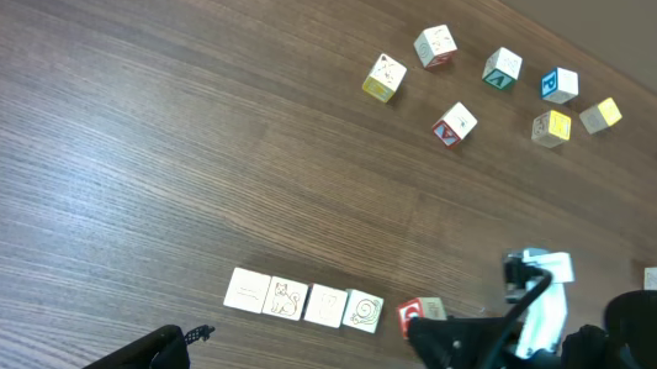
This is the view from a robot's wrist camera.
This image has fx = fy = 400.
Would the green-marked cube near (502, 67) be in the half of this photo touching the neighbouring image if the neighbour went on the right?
yes

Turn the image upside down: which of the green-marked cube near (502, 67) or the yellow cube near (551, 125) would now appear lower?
the green-marked cube

